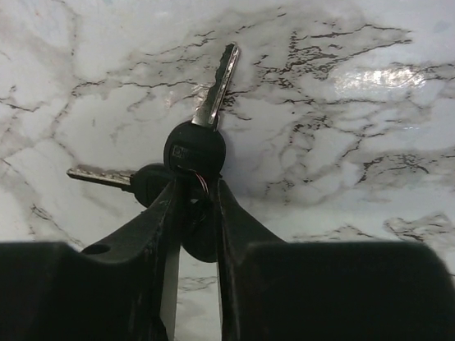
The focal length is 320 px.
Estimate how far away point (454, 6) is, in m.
0.101
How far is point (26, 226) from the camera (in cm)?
20.1
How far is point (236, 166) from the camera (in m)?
0.146
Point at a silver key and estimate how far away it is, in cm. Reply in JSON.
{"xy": [206, 114], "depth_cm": 13.6}
